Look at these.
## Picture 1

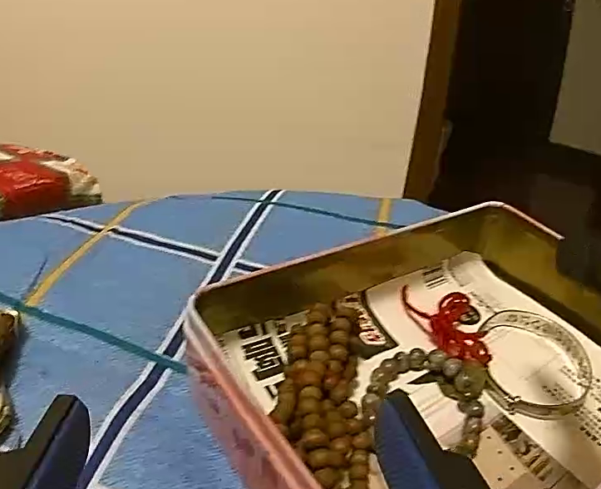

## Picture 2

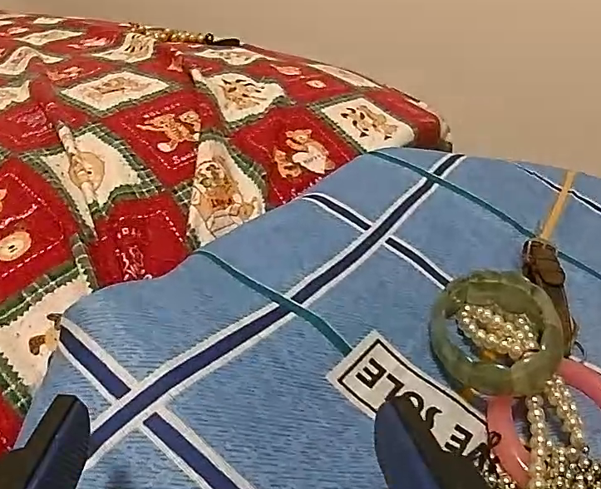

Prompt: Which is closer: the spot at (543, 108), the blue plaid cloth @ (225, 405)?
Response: The blue plaid cloth @ (225, 405)

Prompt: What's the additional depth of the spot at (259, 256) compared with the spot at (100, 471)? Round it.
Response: 10 cm

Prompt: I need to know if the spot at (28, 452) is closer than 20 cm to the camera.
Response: Yes

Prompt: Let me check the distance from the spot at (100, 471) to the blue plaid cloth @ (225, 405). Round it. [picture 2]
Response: 4 cm

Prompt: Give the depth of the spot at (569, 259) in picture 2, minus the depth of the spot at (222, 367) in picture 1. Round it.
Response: 11 cm

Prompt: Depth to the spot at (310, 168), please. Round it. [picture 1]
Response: 135 cm

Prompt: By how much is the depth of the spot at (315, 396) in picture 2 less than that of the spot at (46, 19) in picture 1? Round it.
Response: 101 cm

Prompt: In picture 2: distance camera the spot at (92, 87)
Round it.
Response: 39 cm

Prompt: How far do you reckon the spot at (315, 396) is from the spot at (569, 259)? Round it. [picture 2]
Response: 19 cm

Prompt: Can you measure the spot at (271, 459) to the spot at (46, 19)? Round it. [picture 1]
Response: 142 cm

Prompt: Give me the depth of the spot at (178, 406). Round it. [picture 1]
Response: 20 cm

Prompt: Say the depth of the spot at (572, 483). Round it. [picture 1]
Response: 18 cm

